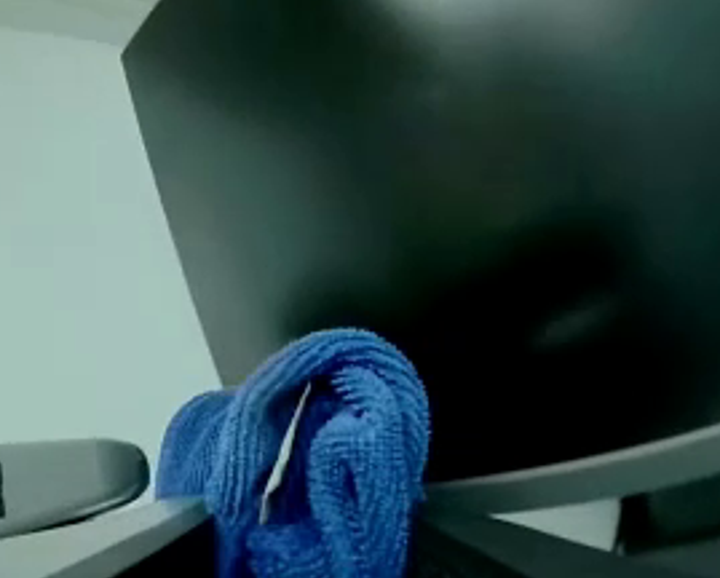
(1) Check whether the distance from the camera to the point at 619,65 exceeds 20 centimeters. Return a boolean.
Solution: False
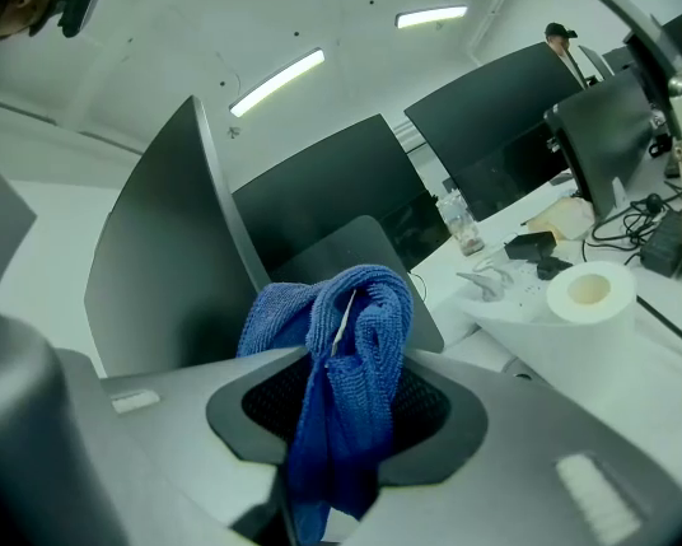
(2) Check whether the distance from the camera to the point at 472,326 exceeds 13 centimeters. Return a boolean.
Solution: True
